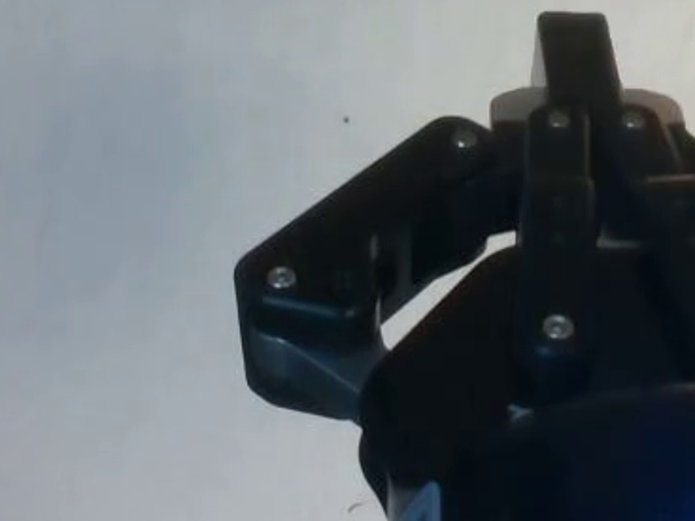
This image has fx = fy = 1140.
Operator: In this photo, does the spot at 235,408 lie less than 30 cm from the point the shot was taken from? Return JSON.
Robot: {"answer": false}
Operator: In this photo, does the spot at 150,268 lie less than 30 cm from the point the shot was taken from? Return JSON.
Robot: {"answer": false}
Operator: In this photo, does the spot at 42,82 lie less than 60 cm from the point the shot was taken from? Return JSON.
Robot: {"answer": true}
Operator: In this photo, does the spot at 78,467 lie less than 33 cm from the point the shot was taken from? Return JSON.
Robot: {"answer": false}
